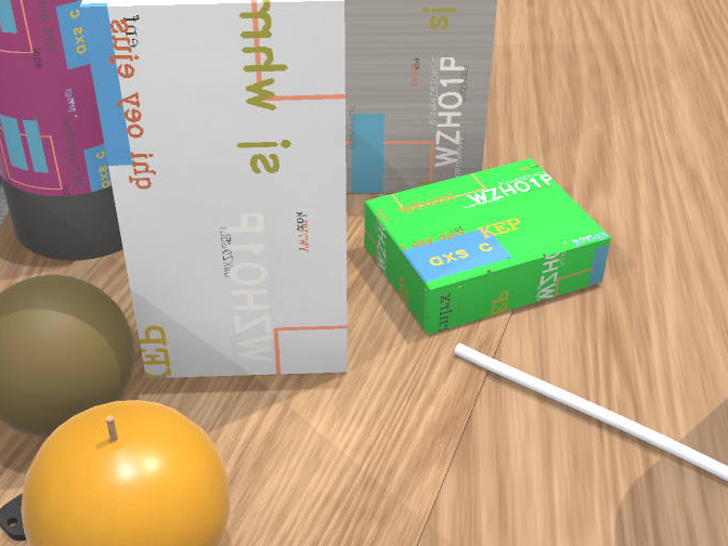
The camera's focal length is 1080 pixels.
far object pixel (66, 239) vs the ball at (50, 352): Pixel (66, 239)
the box at (483, 244) distance from viewpoint: 19.9in
camera proximity pixel (397, 284) vs pixel (317, 72): Pixel (317, 72)
the box at (483, 244) to the ball at (50, 352) straight line: 8.1in
pixel (428, 199) camera distance: 20.9in
